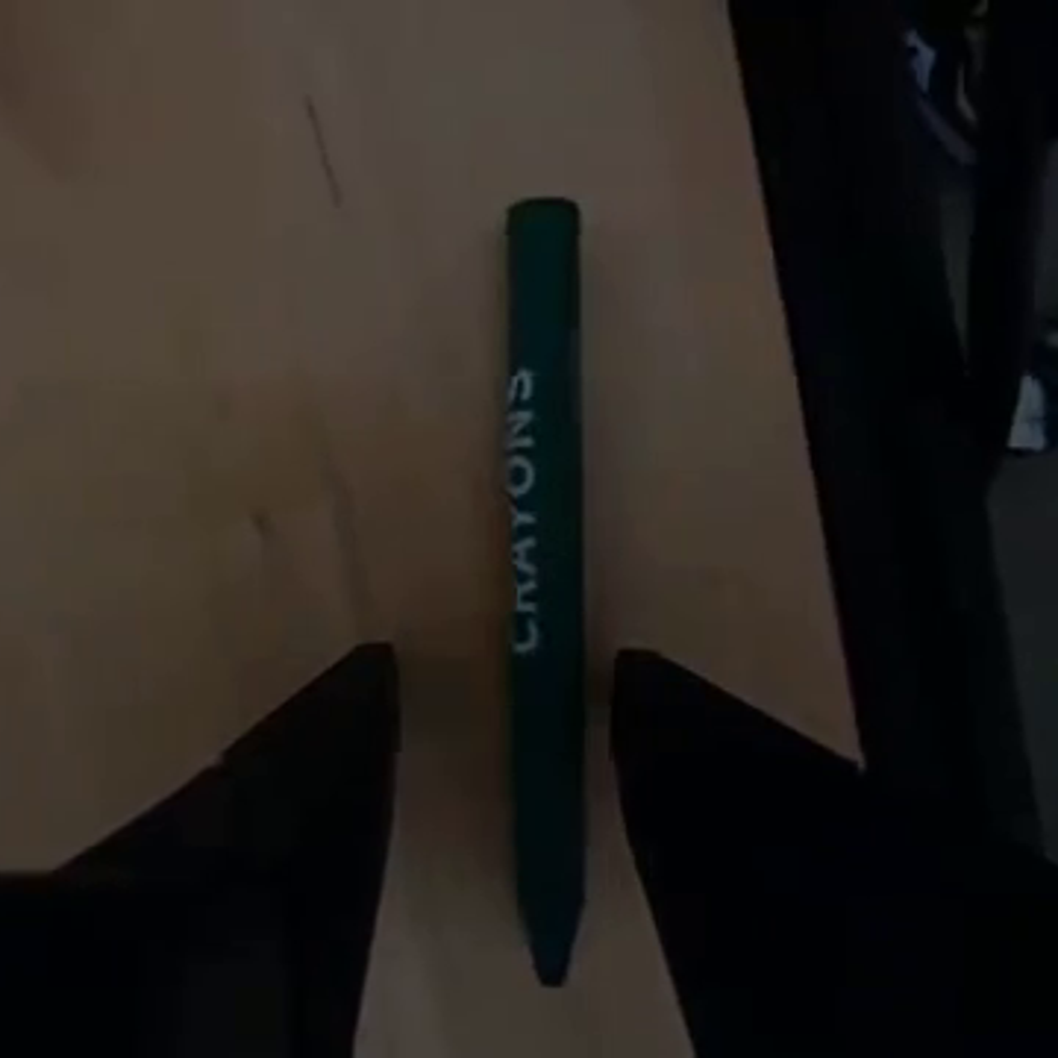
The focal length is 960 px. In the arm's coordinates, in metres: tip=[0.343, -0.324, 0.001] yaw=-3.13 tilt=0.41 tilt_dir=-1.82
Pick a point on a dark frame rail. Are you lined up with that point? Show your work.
Dark frame rail: at (865, 380)
Spot straight below the gripper: (517, 703)
Error right in the picture ≈ 0.043 m
Error up in the picture ≈ 0.037 m
Picture right, in the arm's axes = (cos(yaw), sin(yaw)) = (cos(-3.13), sin(-3.13)) = (-1.000, -0.012)
Picture up, in the arm's axes = (-sin(yaw), cos(yaw)) = (0.012, -1.000)
Move = error right * picture right + error up * picture up = 0.043 * (-1.000, -0.012) + 0.037 * (0.012, -1.000) = (-0.043, -0.038) m
New position = tip + move = (0.343, -0.324) + (-0.043, -0.038) = (0.300, -0.362) m
Distance to move = sqrt((-0.043)^2 + (-0.038)^2) = 0.057 m
Lined up (within 0.02 m)? 0.057 >= 0.02, so no
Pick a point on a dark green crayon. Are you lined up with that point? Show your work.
Dark green crayon: at (542, 530)
Spot straight below the gripper: (517, 703)
Error right in the picture ≈ 0.002 m
Error up in the picture ≈ 0.020 m
Picture right, in the arm's axes = (cos(yaw), sin(yaw)) = (cos(-3.13), sin(-3.13)) = (-1.000, -0.012)
Picture up, in the arm's axes = (-sin(yaw), cos(yaw)) = (0.012, -1.000)
Move = error right * picture right + error up * picture up = 0.002 * (-1.000, -0.012) + 0.020 * (0.012, -1.000) = (-0.002, -0.020) m
New position = tip + move = (0.343, -0.324) + (-0.002, -0.020) = (0.341, -0.344) m
Distance to move = sqrt((-0.002)^2 + (-0.020)^2) = 0.02010 m
Lined up (within 0.02 m)? 0.02010 >= 0.02, so no
